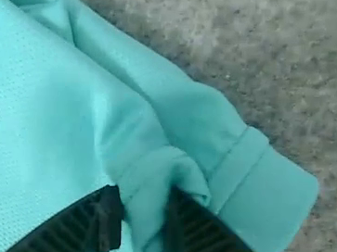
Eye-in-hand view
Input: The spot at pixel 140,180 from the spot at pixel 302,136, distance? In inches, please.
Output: Looks like 2.3 in.
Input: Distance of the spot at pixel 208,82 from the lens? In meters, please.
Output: Estimated at 0.135 m.
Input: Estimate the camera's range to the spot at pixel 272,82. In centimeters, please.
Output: 13.6 cm or so.
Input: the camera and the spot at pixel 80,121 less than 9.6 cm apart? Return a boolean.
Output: False
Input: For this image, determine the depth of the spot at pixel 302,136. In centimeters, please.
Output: The camera is 14.3 cm from the spot at pixel 302,136.
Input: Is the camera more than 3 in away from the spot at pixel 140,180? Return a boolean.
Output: True
